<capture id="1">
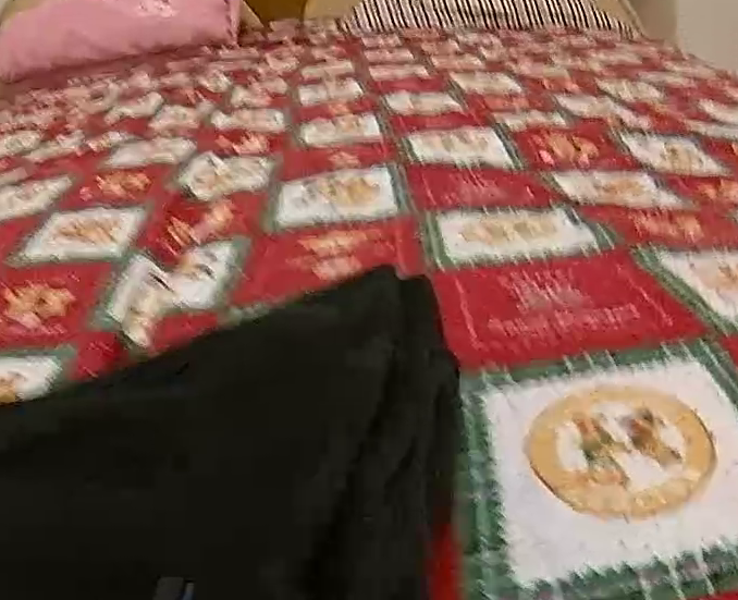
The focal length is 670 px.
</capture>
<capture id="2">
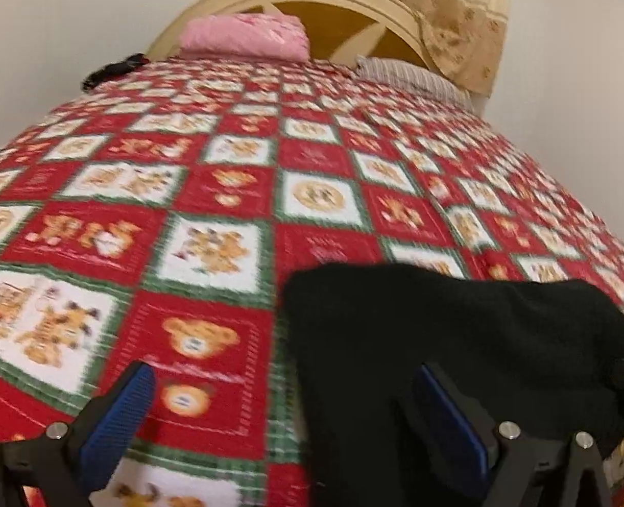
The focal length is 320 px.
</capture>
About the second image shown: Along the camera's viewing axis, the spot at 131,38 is 126.7 centimetres out.
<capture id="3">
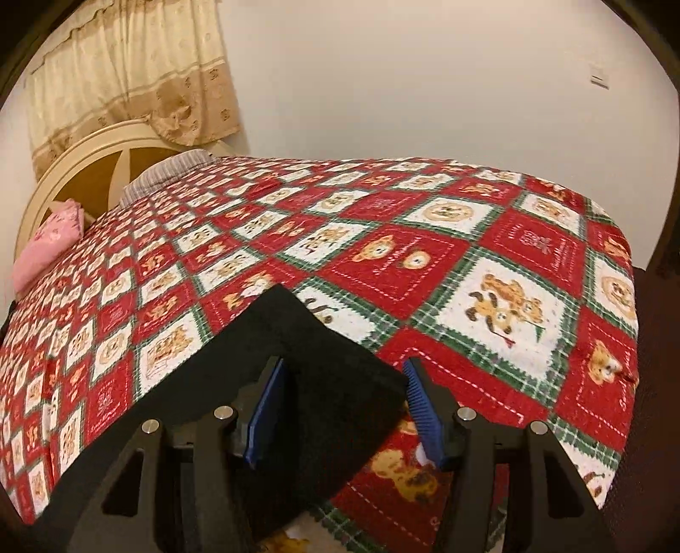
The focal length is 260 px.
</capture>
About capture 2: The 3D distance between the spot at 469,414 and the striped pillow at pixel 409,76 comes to 157.3 centimetres.
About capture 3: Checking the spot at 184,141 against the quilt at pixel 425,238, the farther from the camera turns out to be the spot at 184,141.
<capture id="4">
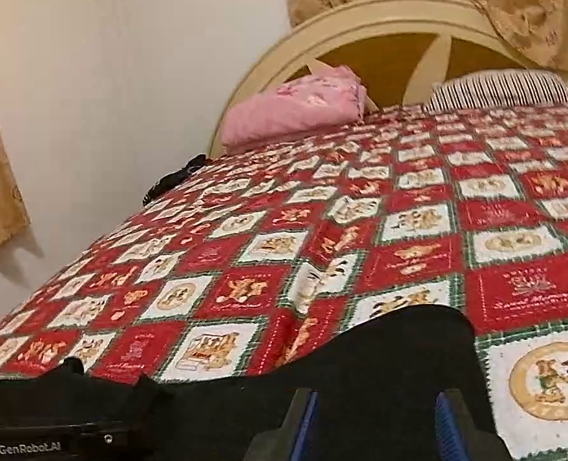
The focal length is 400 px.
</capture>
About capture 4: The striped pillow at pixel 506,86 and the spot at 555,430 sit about 147.2 centimetres from each other.
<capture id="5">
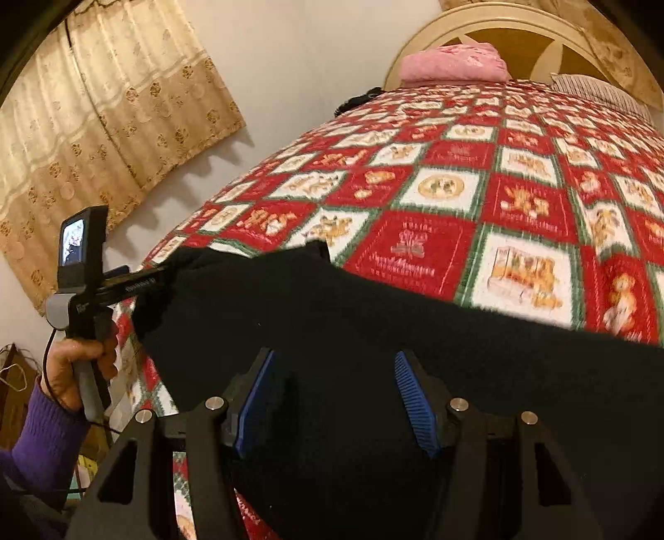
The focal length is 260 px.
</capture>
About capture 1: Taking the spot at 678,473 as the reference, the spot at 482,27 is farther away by 119.6 centimetres.
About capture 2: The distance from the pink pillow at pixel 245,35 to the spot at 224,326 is 133.9 centimetres.
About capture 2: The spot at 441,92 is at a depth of 129.6 centimetres.
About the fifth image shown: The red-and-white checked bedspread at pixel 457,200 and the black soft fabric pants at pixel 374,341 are 17.0 centimetres apart.
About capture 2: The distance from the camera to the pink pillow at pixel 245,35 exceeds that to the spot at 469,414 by 100.0 centimetres.
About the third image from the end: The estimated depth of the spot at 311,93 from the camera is 122.9 centimetres.
